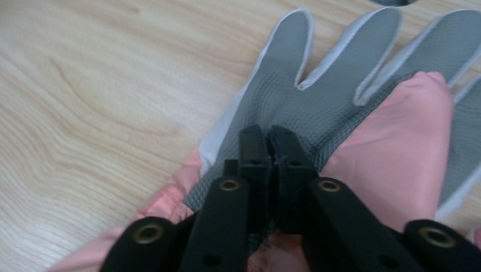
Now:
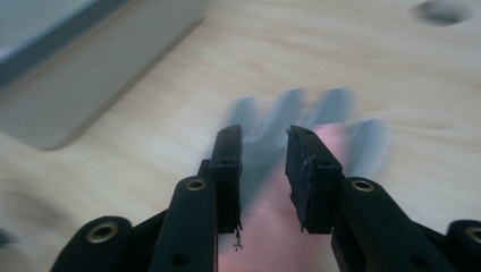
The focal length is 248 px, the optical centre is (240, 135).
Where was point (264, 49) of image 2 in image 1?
[90, 36]
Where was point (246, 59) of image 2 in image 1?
[54, 56]
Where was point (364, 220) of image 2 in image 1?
on the gripper
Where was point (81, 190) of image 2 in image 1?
out of view
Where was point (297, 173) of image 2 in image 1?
on the gripper
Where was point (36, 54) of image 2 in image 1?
out of view
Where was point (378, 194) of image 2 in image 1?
on the gripper
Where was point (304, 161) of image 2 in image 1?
on the gripper
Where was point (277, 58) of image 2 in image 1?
[104, 56]
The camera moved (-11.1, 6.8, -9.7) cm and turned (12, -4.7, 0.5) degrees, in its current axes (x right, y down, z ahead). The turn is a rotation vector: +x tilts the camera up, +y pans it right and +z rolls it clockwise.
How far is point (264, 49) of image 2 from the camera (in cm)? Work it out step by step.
Same point in image 1: (90, 36)
Lens distortion: small
Corrected for the turn = (90, 36) rotated by (-12, 4.7, -0.5) degrees = (123, 96)
Parallax in x = 123 - 264 = -141 px
Pixels from centre = 123 - 240 = -117 px
Depth = (focal length * move right - pixels from centre * move ahead) / parallax = (248 * (-11.1) - (-117) * (-9.7)) / (-141) = (-2752.8 - 1134.9) / (-141) = -3887.7 / (-141) = 27.6 cm
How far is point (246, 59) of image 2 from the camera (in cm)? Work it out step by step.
Same point in image 1: (54, 56)
Lens distortion: small
Corrected for the turn = (54, 56) rotated by (-12, 4.7, -0.5) degrees = (90, 114)
Parallax in x = 90 - 246 = -156 px
Pixels from centre = 90 - 240 = -150 px
Depth = (focal length * move right - pixels from centre * move ahead) / parallax = (248 * (-11.1) - (-150) * (-9.7)) / (-156) = (-2752.8 - 1455) / (-156) = -4207.8 / (-156) = 27.0 cm
